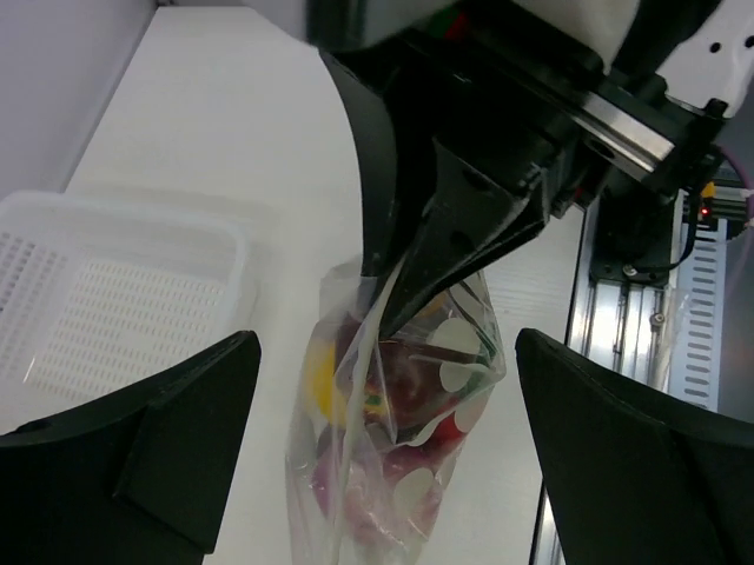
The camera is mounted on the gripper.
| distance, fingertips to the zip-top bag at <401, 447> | 3.7 inches |
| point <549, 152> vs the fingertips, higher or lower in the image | higher |
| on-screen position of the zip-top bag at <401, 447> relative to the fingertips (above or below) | below |
